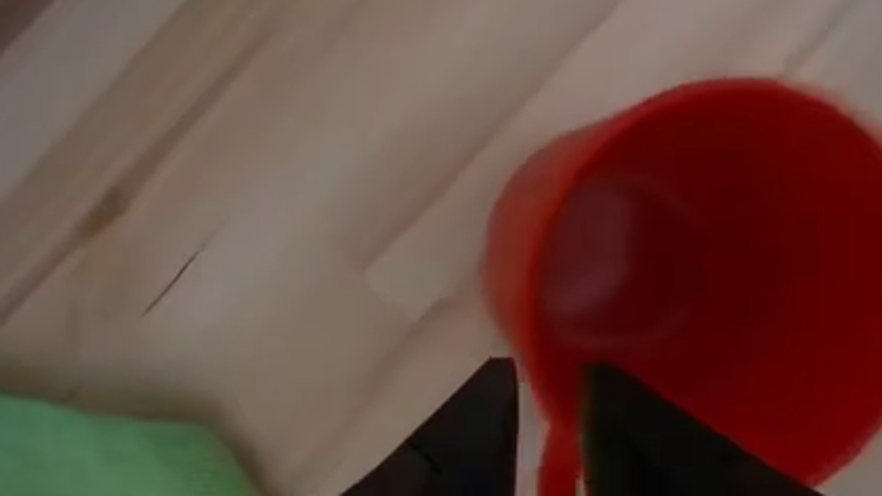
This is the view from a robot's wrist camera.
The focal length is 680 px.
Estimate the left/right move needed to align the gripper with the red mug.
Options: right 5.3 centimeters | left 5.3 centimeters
right 5.3 centimeters
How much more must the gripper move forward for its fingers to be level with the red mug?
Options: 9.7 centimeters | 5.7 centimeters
9.7 centimeters
